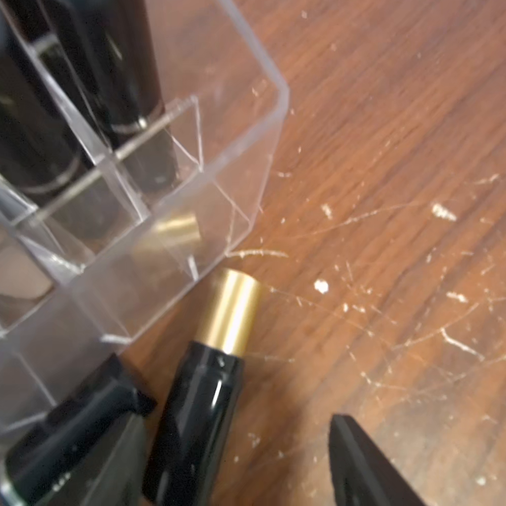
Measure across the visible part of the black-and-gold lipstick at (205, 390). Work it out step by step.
Physical span ≈ 1.9 cm
Edge pixels: (173, 381), (236, 399)
Apparent span = √((236 - 173)² + (399 - 381)²) = 66 px
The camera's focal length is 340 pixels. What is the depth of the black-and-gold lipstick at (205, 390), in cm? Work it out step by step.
Distance = focal length · physical span / apparent span = 340 · 1.9 / 66 = 9.8 cm
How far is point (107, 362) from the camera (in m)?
0.10
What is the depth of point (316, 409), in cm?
11.4
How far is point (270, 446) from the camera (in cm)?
11.0
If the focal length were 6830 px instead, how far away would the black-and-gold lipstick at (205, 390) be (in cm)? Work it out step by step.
Distance = focal length · physical span / apparent span = 6830 · 1.9 / 66 = 196.6 cm
